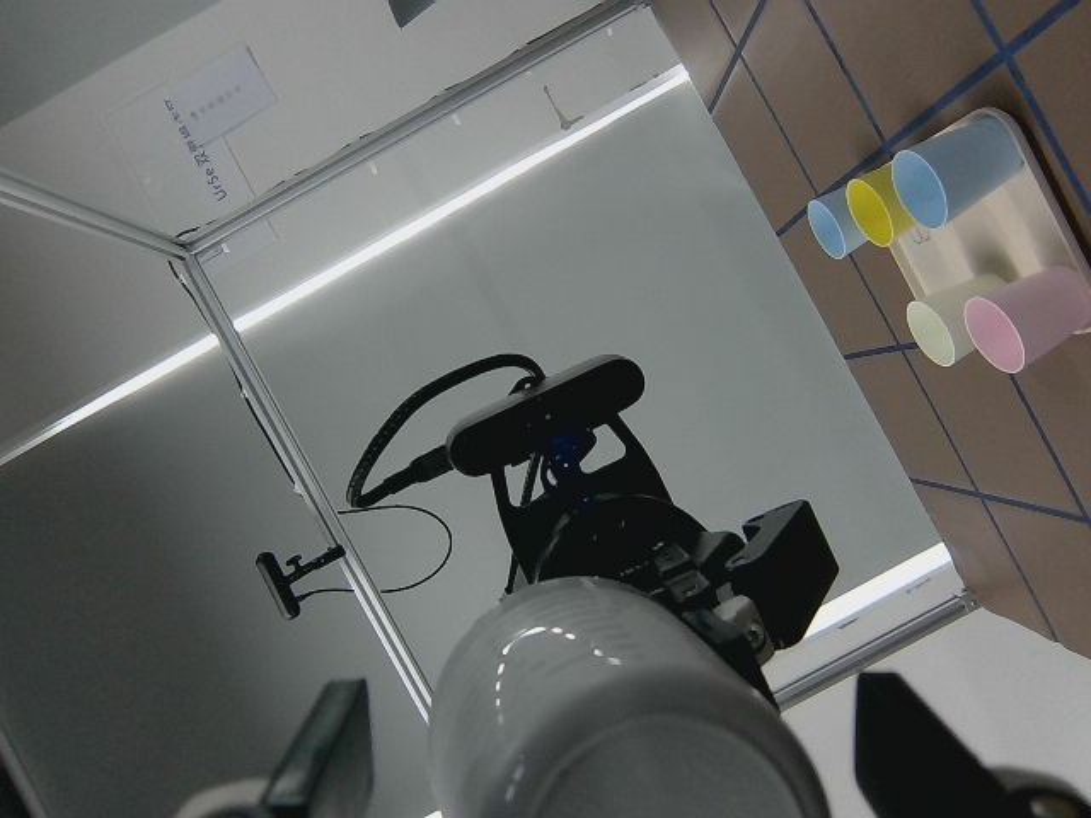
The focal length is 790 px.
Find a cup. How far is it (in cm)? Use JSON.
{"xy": [1016, 322], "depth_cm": 66.9}
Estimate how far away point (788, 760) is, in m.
0.129
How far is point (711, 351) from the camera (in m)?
2.599
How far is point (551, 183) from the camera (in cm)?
259.5
